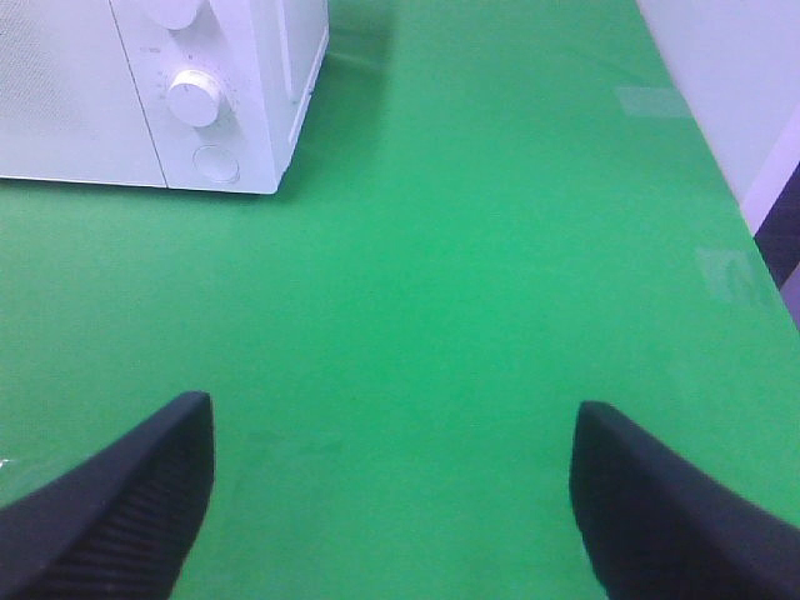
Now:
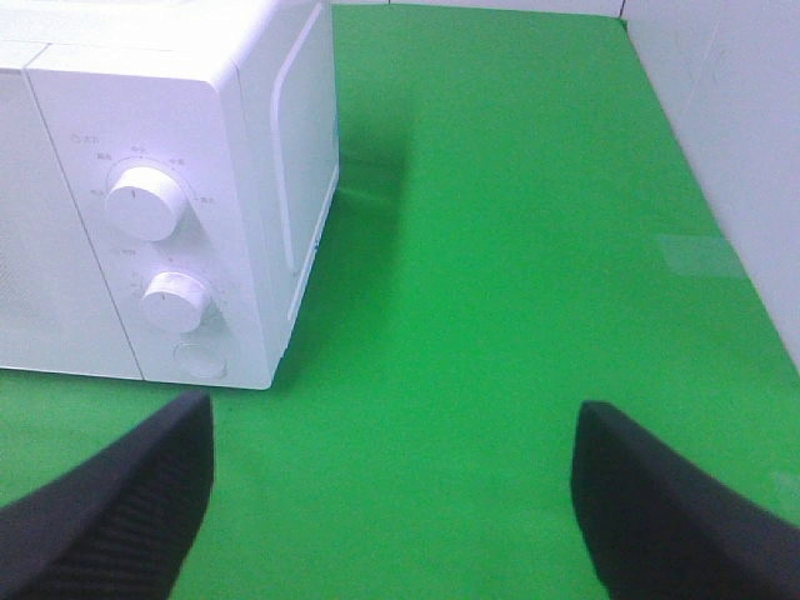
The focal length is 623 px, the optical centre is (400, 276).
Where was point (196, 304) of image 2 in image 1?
[214, 96]
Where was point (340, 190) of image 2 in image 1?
[331, 54]
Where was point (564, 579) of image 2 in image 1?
[523, 320]
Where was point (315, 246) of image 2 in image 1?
[310, 92]
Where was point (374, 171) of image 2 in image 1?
[360, 40]
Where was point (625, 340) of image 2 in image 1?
[582, 164]
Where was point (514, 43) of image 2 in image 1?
out of view
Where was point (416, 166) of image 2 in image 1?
[399, 36]
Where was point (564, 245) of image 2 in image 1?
[532, 95]
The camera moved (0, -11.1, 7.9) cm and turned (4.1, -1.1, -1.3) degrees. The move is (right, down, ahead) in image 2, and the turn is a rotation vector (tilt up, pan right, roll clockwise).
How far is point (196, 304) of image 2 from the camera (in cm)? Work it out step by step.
Match in image 1: (214, 96)
Lens distortion: small
With the camera's turn undone = (214, 96) rotated by (-4.1, 1.1, 1.3) degrees = (234, 140)
Shift in y = 140 - 304 = -164 px
Pixels from centre = 140 - 276 = -136 px
Depth = (focal length · move down - pixels from centre · move ahead) / shift = (623 · (-11.1) - (-136) · 7.9) / (-164) = (-6915.3 - (-1074.4)) / (-164) = -5840.9 / (-164) = 35.6 cm
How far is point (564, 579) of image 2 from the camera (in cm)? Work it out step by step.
Match in image 1: (523, 320)
Lens distortion: small
With the camera's turn undone = (523, 320) rotated by (-4.1, 1.1, 1.3) degrees = (535, 368)
Shift in y = 368 - 579 = -211 px
Pixels from centre = 368 - 276 = 92 px
Depth = (focal length · move down - pixels from centre · move ahead) / shift = (623 · (-11.1) - 92 · 7.9) / (-211) = (-6915.3 - 726.8) / (-211) = -7642.1 / (-211) = 36.2 cm
